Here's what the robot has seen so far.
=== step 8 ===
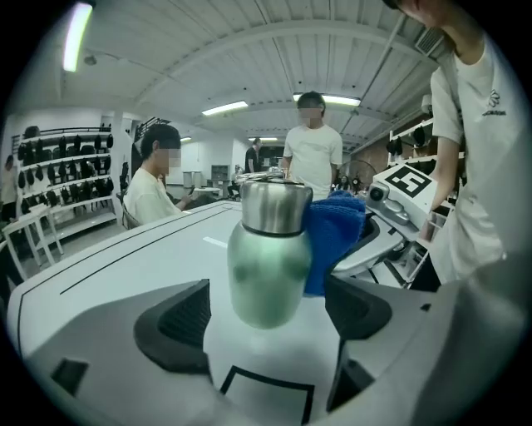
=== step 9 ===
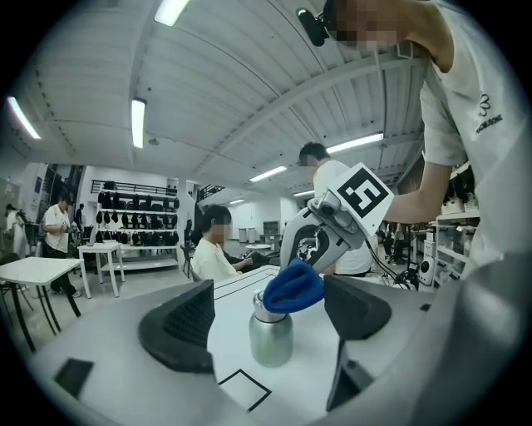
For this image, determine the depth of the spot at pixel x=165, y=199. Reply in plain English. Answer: I'd estimate 2.50 m.
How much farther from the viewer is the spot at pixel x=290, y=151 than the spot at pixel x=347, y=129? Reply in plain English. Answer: Around 0.91 m, I think.
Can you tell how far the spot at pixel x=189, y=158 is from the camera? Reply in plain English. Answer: Approximately 2.75 m.
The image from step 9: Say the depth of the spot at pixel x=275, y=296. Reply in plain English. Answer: I'd estimate 0.11 m.
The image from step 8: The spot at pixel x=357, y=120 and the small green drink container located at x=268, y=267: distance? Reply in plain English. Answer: approx 4.26 m
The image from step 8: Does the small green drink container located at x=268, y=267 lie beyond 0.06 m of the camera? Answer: yes
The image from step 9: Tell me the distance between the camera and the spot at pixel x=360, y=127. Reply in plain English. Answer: I'd estimate 1.78 m.
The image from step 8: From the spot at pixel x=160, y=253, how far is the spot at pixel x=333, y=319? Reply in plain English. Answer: Roughly 0.27 m in a straight line.
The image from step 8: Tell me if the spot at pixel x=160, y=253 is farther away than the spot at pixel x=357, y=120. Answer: no
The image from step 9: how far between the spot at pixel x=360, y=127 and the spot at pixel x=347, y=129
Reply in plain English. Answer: It's about 0.27 m.
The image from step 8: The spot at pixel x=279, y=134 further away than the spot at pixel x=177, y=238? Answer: yes
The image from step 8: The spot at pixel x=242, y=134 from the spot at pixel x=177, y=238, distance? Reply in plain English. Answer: The distance is about 5.28 m.
